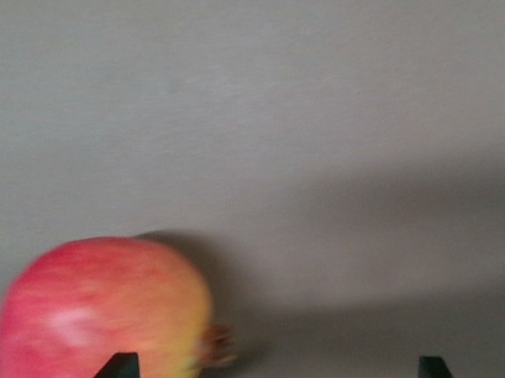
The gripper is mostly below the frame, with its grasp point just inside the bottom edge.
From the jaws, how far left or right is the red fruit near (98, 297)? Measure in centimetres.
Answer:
From here, 6 cm to the left.
